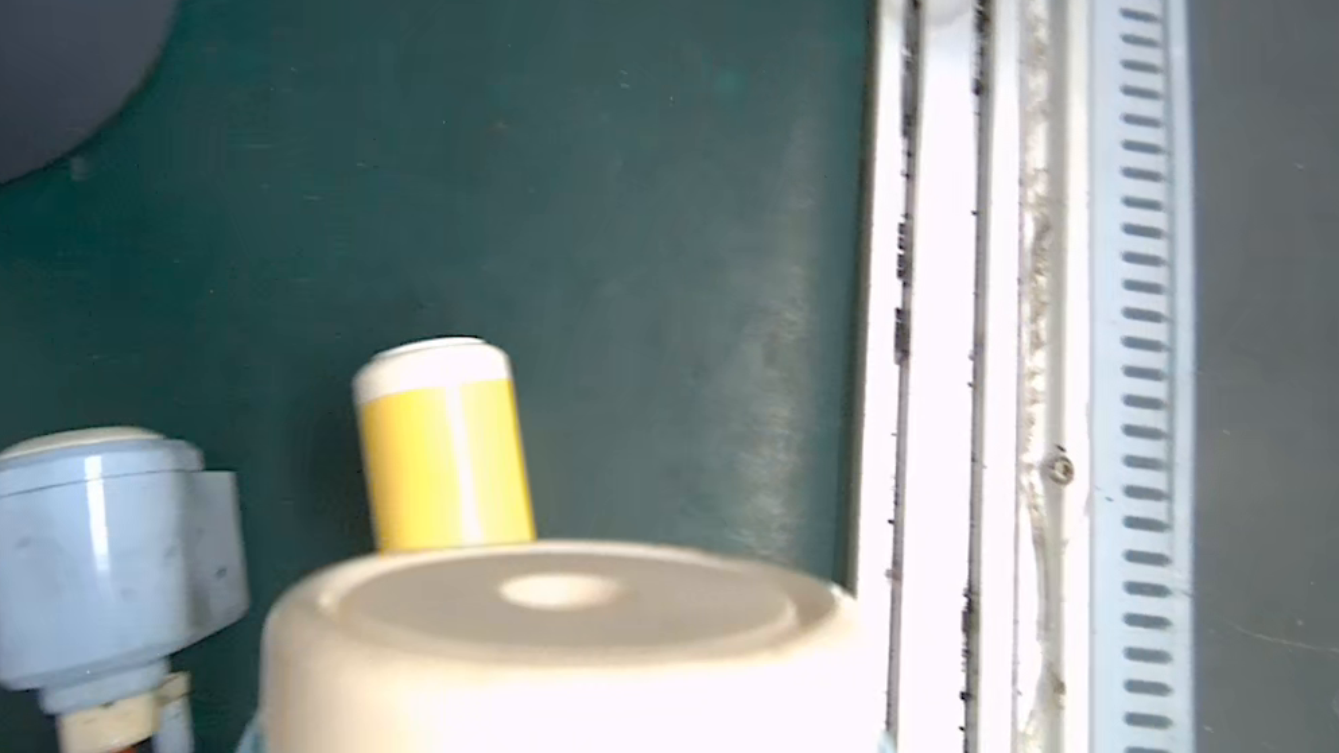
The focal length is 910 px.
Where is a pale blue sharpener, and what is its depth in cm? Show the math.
Location: (105, 546)
Opposite edges: (95, 428), (130, 747)
Span in the image = sqrt((130 - 95)^2 + (747 - 428)^2) = 321 px
Actual span ≈ 8.5 cm
Distance from the camera = focal length * actual span / span in the image = 910 * 8.5 / 321 = 24.1 cm
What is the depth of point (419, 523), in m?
0.257
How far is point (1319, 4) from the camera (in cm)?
38.2
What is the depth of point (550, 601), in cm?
7.5
